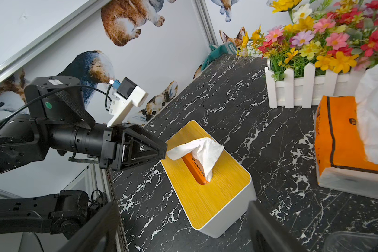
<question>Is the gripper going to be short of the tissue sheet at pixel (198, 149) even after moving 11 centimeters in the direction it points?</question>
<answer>yes</answer>
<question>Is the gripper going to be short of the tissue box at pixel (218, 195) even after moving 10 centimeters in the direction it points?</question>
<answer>yes</answer>
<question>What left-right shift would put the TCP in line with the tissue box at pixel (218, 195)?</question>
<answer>right: 5.9 centimeters</answer>
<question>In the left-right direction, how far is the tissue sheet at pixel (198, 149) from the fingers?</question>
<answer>right: 2.7 centimeters</answer>
